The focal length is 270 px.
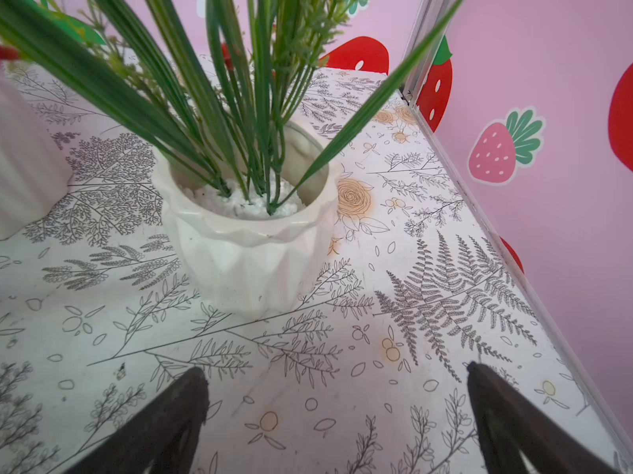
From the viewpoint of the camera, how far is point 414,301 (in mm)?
187

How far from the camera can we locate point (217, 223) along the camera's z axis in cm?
10.6

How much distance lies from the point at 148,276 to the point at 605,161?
0.346 meters

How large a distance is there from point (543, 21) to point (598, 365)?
300 mm

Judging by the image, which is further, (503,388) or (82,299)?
(82,299)

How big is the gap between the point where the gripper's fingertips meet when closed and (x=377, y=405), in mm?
72

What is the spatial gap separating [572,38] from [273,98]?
0.293 m

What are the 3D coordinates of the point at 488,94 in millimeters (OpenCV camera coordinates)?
(206, -159, 300)

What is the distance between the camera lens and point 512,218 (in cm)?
27.6

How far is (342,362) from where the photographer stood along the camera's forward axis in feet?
0.522

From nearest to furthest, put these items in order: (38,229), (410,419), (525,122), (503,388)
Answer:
(503,388)
(410,419)
(38,229)
(525,122)

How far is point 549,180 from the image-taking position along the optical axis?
0.777 ft

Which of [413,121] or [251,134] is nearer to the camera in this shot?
[251,134]

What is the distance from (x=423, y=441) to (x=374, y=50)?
16.81 inches

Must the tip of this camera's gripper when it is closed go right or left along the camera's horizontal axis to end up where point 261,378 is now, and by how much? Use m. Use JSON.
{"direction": "left", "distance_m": 0.037}

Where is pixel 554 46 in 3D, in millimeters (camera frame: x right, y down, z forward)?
(226, -169, 233)

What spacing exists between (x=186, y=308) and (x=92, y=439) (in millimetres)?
63

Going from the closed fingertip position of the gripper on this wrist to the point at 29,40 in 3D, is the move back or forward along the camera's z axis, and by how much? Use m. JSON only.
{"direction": "back", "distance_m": 0.033}

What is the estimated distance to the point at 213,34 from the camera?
90 millimetres

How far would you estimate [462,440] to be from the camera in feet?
0.473

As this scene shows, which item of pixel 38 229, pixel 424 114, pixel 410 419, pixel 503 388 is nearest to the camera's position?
pixel 503 388

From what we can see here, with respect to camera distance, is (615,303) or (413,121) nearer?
(615,303)

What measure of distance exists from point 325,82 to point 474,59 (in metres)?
0.190

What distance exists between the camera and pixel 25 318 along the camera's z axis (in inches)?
6.05

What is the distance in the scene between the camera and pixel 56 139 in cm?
22.8

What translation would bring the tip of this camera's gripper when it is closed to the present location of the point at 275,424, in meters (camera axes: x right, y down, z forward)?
(-0.028, 0.040, 0.044)

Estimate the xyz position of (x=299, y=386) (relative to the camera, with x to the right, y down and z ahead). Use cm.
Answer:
(-0.9, 7.7, 15.0)
